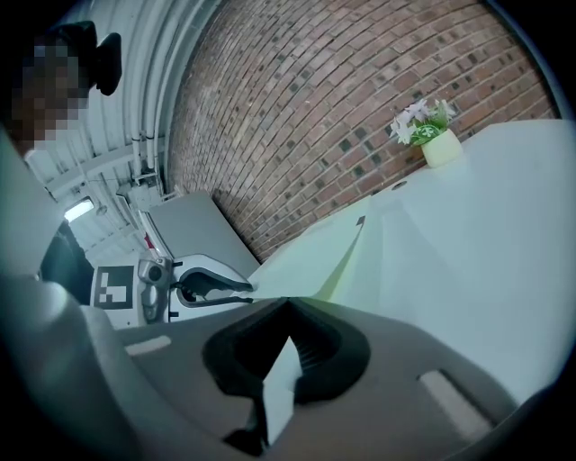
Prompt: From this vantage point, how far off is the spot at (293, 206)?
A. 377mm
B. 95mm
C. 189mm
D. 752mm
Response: D.

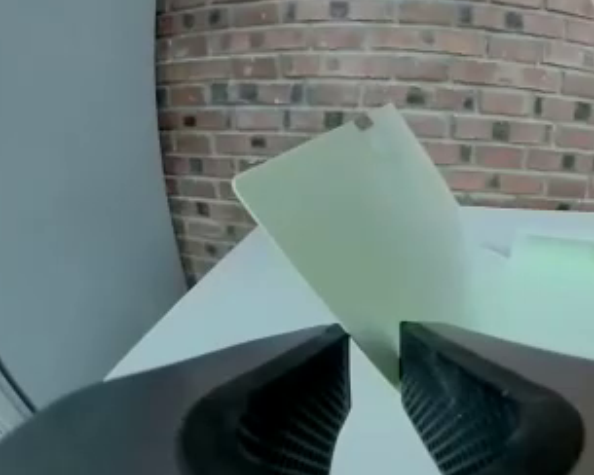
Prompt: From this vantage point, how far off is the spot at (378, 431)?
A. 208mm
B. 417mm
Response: A.

